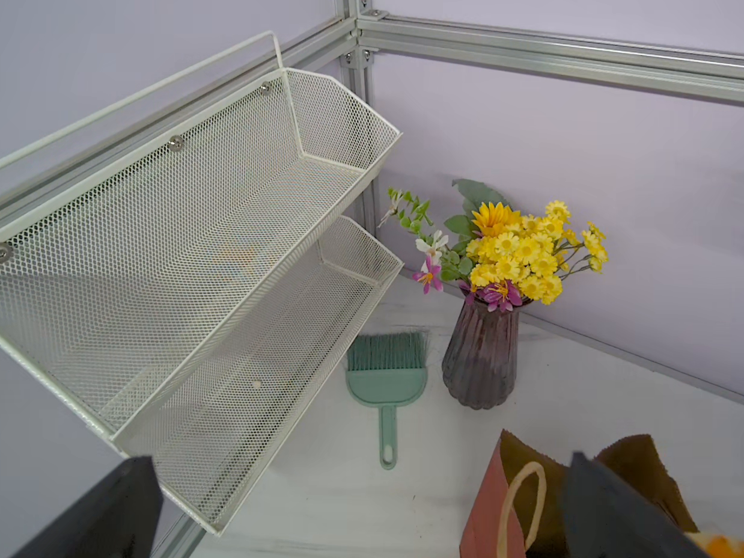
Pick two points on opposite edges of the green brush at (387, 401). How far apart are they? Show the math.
Real size ~ 18.7 cm
Opposite edges: (385, 335), (390, 469)
Size in the image = sqrt((390 - 385)**2 + (469 - 335)**2) = 134 px
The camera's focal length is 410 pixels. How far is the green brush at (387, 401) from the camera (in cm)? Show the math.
Distance from the camera = focal length * real size / size in the image = 410 * 18.7 / 134 = 57.2 cm
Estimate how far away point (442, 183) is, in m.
0.64
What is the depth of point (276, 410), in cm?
45.3
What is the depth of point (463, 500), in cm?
49.3
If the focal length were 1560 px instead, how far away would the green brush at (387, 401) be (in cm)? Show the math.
Distance from the camera = focal length * real size / size in the image = 1560 * 18.7 / 134 = 217.7 cm
